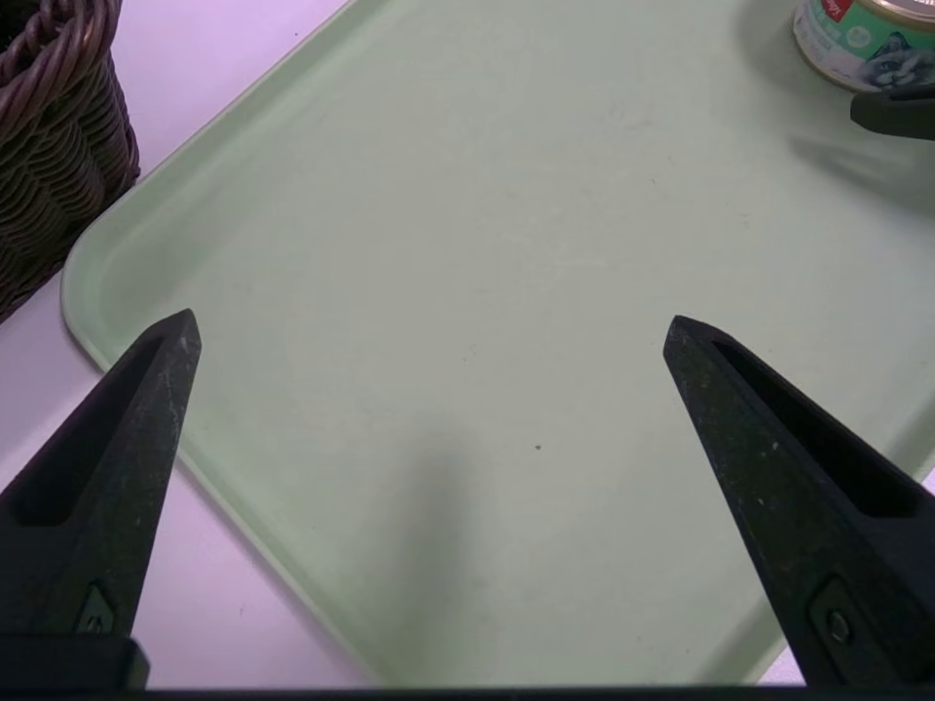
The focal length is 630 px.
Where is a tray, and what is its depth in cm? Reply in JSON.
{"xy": [510, 178], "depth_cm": 24.5}
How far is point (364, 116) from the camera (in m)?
0.26
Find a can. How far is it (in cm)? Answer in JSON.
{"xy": [882, 45], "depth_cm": 21.4}
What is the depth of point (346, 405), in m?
0.23
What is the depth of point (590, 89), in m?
0.25
